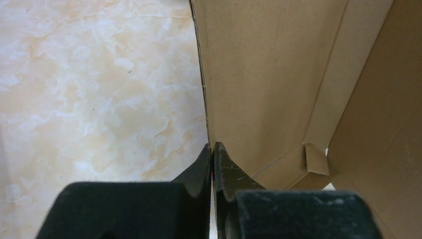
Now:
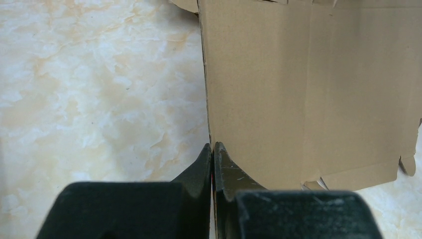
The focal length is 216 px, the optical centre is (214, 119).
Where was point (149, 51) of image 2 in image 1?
[152, 29]
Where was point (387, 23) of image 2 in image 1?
out of view
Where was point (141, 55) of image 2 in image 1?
[143, 33]
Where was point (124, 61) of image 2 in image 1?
[125, 41]
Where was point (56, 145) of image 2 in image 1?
[57, 133]
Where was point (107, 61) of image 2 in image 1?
[107, 41]
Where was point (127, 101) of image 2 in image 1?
[129, 85]
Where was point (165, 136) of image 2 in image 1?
[170, 124]
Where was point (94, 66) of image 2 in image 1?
[93, 47]
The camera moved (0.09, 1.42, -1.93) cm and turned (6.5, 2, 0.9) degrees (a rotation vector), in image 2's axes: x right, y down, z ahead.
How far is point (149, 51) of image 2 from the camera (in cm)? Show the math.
Match in image 1: (152, 29)
Lens distortion: small
Corrected for the turn = (152, 29) rotated by (-6.5, -2, -0.9) degrees = (145, 57)
Shift in y = 57 − 51 = 6 px, too small to triangulate
Depth by eye ≈ 33.2 cm
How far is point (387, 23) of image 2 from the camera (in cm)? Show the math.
Match in image 1: out of view, so can't triangulate
Depth by eye ≈ 19.7 cm
